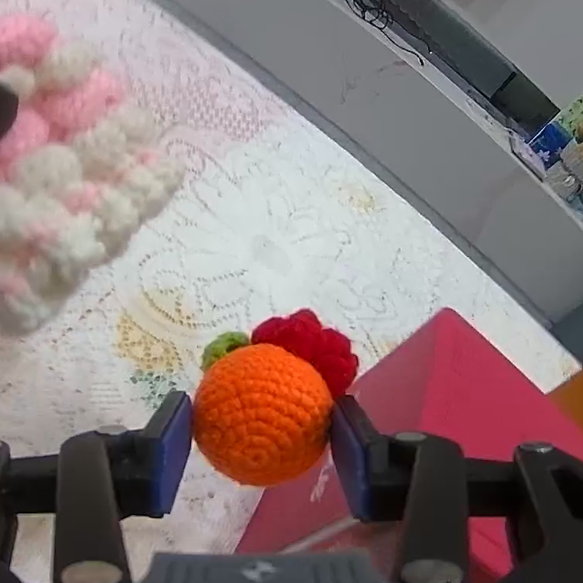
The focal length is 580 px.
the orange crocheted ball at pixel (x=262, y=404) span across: 1.3 in
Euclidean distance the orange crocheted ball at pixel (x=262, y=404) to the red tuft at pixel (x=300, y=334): 0.9 in
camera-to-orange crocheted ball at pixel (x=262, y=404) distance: 5.0 in
